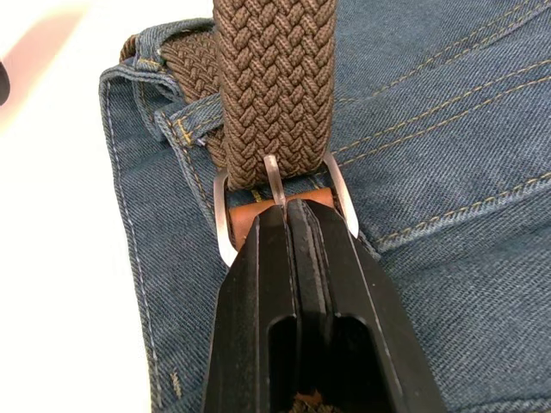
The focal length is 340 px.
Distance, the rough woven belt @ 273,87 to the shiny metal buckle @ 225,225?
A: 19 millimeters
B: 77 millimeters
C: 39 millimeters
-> C
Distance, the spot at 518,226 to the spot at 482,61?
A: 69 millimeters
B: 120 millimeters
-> A
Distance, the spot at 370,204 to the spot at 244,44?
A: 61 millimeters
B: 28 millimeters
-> A
